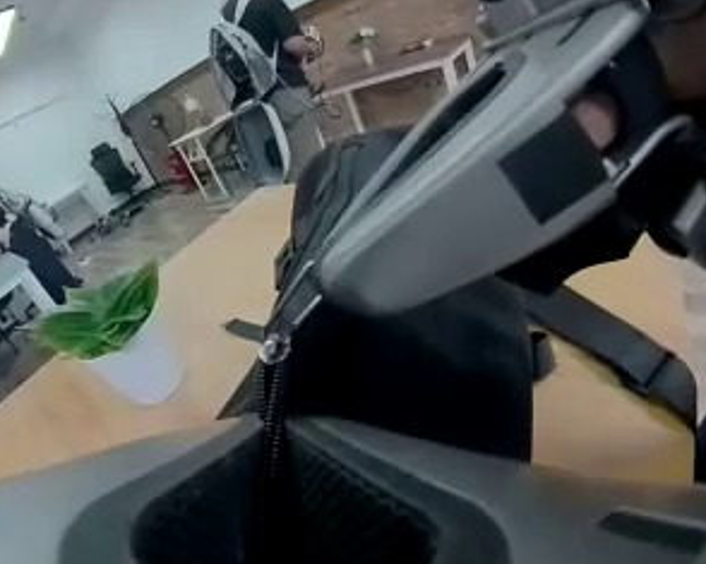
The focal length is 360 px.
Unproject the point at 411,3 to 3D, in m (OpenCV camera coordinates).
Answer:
(0.539, -2.050, 2.304)

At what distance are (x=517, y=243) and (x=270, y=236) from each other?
57.5cm

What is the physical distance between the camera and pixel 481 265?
84 mm

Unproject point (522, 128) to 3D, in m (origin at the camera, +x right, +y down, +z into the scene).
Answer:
(0.035, -0.030, 0.069)

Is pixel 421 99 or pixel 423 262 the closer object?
pixel 423 262

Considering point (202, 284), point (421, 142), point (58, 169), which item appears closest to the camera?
point (421, 142)

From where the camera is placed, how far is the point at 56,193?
3998 millimetres

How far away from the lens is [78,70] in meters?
3.772

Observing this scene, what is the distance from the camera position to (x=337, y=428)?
10.0 centimetres

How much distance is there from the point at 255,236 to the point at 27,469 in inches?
20.10

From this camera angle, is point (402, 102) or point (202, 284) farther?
point (402, 102)

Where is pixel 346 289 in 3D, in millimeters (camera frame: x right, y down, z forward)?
(-1, 2, 94)

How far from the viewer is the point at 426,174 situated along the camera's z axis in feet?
0.269

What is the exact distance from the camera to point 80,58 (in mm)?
3703

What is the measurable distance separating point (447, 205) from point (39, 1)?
5403 millimetres

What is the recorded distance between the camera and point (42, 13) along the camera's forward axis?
2.700m

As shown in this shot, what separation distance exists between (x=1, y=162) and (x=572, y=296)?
599.4 cm

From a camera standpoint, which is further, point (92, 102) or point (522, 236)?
point (92, 102)

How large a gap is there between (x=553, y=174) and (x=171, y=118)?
4.823 meters

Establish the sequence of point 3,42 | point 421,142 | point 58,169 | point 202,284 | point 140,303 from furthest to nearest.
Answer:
point 58,169
point 3,42
point 202,284
point 140,303
point 421,142

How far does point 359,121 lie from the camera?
10.332ft

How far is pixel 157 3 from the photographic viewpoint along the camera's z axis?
2.823 meters

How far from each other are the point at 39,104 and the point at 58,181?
119.3 cm
